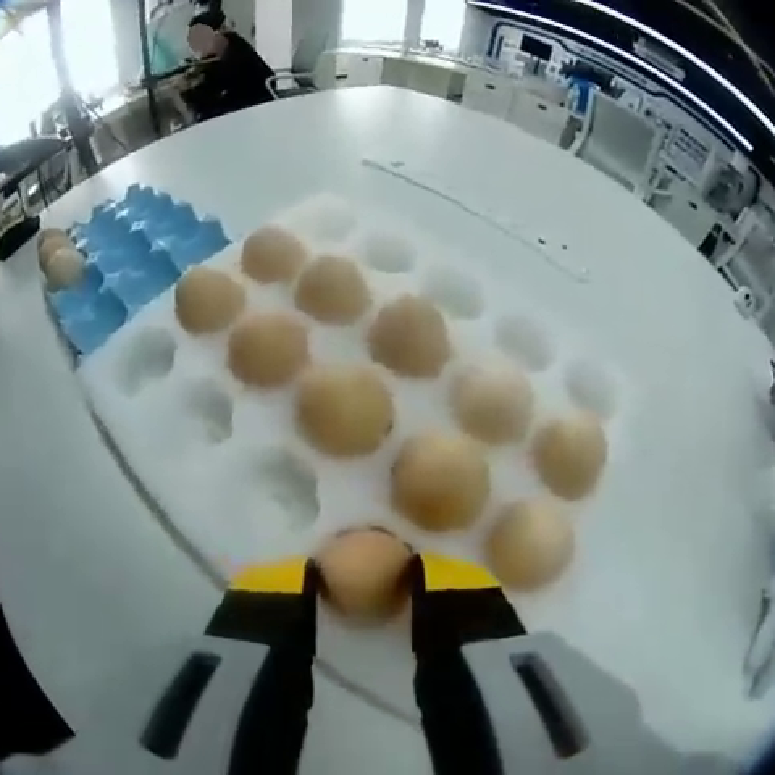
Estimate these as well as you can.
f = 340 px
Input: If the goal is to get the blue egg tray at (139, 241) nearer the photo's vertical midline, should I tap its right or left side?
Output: Left.
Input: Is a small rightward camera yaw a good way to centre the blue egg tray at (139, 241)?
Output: No.
